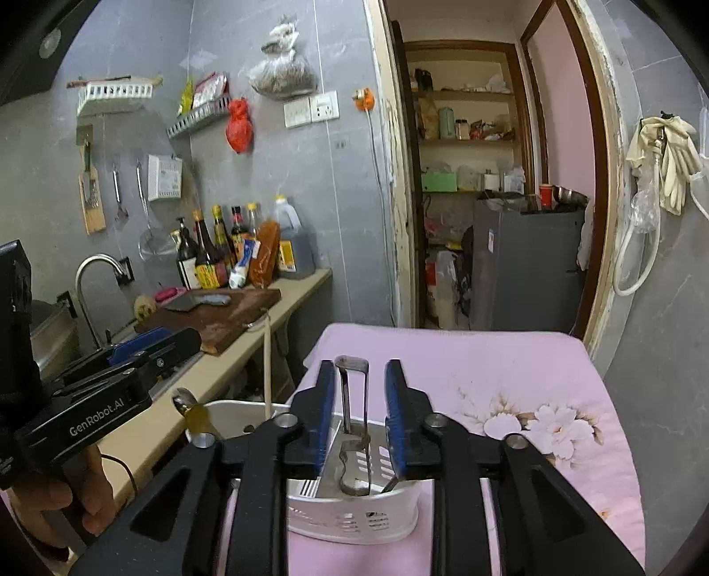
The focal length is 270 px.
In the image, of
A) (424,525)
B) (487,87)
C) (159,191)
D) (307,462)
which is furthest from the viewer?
(487,87)

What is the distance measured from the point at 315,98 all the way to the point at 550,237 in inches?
40.80

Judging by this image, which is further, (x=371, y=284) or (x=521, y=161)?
(x=521, y=161)

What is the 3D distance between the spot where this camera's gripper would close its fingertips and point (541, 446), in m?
0.281

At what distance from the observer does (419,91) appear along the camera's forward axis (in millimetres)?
1492

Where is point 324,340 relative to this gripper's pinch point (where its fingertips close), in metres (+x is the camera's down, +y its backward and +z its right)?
(0.040, -0.358, -0.059)

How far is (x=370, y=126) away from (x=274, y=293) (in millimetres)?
520

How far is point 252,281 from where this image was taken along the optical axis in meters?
0.778

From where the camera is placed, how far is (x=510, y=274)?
3.407 feet

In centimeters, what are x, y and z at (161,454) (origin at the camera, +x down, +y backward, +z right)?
(22.6, -27.0, -28.3)

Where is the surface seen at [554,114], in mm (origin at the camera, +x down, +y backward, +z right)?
(-1070, -986, 1153)

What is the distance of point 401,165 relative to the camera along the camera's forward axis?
0.678 m

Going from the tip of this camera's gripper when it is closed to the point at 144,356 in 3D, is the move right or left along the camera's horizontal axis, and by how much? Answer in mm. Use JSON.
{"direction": "left", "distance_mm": 118}

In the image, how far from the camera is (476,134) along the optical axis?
1.555 meters

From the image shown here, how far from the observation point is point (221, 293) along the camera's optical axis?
0.702m

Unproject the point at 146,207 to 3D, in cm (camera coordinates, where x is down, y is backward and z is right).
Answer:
(-30.4, -66.6, -69.7)

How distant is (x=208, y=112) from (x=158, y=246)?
1.557ft

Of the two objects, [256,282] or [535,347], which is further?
[256,282]

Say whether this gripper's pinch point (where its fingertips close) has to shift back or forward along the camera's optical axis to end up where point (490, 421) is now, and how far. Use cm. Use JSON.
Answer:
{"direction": "forward", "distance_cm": 16.2}

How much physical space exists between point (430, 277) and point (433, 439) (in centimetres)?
167.0

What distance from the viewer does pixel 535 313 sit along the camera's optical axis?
1079 mm

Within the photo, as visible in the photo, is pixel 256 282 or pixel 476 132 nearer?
pixel 256 282

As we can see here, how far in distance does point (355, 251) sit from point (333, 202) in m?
0.161

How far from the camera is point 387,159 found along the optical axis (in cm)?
67.7

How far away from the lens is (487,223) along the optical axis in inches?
44.70

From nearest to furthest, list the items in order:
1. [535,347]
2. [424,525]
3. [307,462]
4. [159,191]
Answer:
[307,462]
[424,525]
[535,347]
[159,191]

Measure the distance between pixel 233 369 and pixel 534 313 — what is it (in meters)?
1.234
